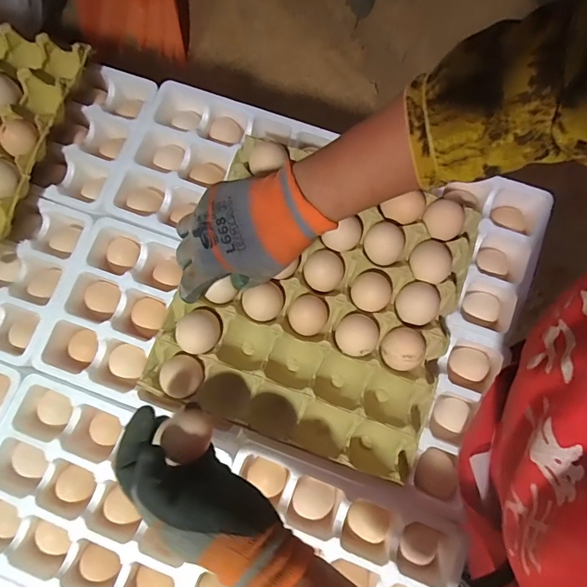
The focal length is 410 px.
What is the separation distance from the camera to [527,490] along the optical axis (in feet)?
0.83

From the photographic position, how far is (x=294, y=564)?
0.28 m

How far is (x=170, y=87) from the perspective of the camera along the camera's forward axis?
51.9 cm

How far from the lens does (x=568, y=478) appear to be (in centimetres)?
22.5

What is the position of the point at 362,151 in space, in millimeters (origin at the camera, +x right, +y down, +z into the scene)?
(50, -104, 302)

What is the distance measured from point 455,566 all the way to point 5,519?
46.9 centimetres

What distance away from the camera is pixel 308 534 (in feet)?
1.34

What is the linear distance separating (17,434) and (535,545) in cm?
46.6

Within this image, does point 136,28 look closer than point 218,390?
No

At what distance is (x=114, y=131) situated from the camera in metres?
0.53

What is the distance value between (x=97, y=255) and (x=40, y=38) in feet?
0.85

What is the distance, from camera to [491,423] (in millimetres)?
408

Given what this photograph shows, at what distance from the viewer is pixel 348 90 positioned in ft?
4.24

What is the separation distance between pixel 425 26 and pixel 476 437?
1832 mm

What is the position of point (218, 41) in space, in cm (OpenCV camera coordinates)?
(-24.6, -82.9, 135.8)

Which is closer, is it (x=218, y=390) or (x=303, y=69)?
(x=218, y=390)

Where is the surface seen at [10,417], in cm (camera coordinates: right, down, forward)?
(-29.4, 12.9, 42.9)

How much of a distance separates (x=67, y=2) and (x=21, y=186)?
1.62m

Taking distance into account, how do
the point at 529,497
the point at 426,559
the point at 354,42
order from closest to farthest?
the point at 529,497
the point at 426,559
the point at 354,42

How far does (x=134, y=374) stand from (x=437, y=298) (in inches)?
13.45

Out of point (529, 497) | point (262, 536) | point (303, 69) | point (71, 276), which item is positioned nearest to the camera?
point (529, 497)

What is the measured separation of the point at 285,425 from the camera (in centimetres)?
40.5

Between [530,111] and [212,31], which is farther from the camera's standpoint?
[212,31]
